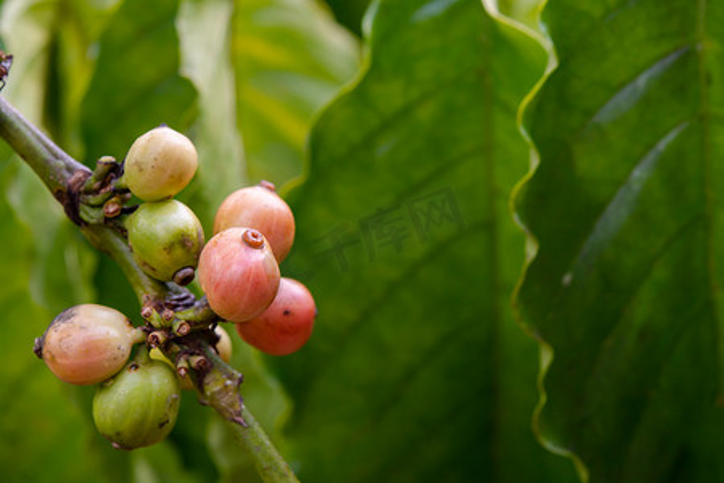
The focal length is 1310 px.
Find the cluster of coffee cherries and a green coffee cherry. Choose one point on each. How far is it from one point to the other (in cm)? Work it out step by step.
Cluster of coffee cherries: at (177, 264), depth ≈ 20.3 cm
Green coffee cherry: at (137, 404), depth ≈ 19.8 cm
Gap across the image ≈ 2.2 cm
Depth gap = 20.3 − 19.8 = 0.5 cm
Distance = √(gap across the image² + depth gap²) = √(2.2² + 0.5²) = 2.3 cm
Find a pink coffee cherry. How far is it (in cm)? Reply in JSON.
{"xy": [238, 274], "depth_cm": 19.5}
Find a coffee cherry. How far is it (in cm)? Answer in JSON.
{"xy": [87, 343], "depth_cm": 19.9}
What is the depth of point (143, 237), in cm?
20.1
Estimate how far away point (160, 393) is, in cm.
20.0
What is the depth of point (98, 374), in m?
0.200
